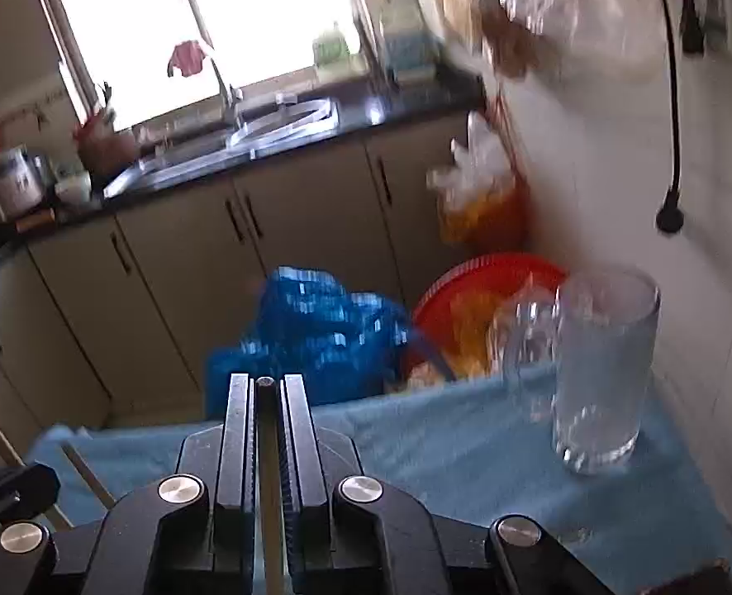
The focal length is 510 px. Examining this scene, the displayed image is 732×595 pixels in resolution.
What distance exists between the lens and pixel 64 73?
1.550 meters

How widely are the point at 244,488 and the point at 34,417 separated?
4.986ft

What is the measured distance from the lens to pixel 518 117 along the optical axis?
1.002 m

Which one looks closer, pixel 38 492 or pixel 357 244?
pixel 38 492

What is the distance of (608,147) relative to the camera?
648 millimetres

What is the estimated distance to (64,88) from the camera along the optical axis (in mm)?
1572

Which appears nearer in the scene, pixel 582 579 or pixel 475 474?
pixel 582 579

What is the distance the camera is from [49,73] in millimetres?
1528

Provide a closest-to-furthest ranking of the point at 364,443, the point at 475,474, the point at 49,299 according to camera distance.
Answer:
1. the point at 475,474
2. the point at 364,443
3. the point at 49,299

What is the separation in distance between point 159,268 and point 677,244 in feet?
4.313

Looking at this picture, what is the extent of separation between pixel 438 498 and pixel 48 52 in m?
1.987

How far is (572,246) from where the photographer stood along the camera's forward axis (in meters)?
0.901

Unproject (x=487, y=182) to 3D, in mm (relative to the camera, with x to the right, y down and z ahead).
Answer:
(271, -242, 1064)

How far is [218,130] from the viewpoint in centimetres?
166.1

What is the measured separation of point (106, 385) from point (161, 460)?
4.448ft

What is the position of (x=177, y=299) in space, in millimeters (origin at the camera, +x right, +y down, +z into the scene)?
(-565, 11, 1454)

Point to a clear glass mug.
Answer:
[601,373]

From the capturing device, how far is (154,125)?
1.773m
